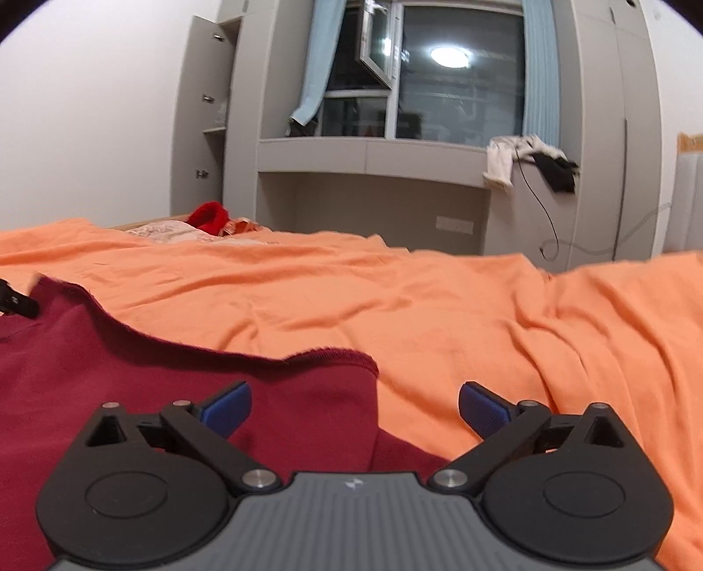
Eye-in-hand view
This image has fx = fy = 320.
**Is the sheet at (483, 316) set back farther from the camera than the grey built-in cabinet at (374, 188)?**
No

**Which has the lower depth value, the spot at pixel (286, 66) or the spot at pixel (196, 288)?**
The spot at pixel (196, 288)

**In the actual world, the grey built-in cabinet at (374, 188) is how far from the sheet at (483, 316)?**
2.00 meters

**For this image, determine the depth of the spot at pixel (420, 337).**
0.29 meters

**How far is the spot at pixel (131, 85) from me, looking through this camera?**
1.23 meters

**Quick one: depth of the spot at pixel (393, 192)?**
2.12 meters

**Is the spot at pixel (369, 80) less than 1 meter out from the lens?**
No

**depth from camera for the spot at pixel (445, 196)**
2.03 meters

